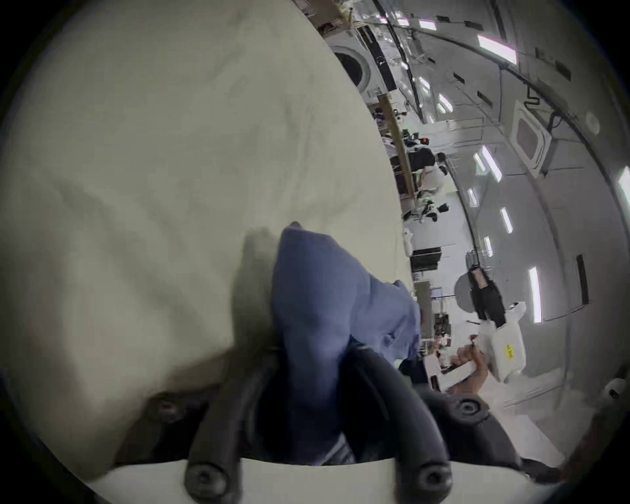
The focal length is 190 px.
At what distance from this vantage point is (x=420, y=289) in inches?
127.12

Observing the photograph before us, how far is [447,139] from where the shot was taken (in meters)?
4.655

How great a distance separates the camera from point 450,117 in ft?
15.676

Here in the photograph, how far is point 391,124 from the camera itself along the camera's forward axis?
1.292 metres

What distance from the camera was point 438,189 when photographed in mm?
3053

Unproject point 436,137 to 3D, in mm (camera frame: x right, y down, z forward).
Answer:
(4177, -3972, 4771)

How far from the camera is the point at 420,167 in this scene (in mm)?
3057

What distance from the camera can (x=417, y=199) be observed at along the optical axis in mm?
3774

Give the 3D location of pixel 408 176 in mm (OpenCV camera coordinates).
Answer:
(1074, -883, 1883)

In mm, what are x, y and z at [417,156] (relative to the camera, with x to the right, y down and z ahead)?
(1982, -1879, 2978)

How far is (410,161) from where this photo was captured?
10.119 ft

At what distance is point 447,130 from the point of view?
4432 millimetres
